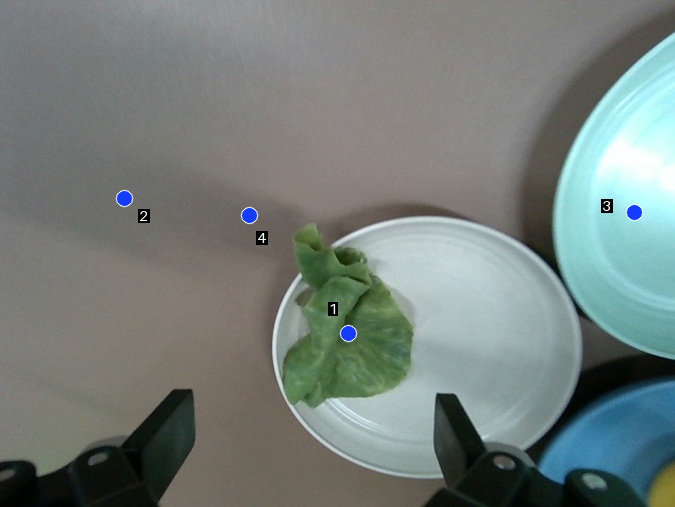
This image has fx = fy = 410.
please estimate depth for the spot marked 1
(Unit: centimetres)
28.1 cm.
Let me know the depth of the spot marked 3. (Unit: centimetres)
23.7 cm.
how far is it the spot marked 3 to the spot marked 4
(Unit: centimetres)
23.6 cm.
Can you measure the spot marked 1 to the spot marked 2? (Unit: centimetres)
18.1 cm.
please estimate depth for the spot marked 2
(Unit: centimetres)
28.2 cm.
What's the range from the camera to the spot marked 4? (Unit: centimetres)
27.6 cm.
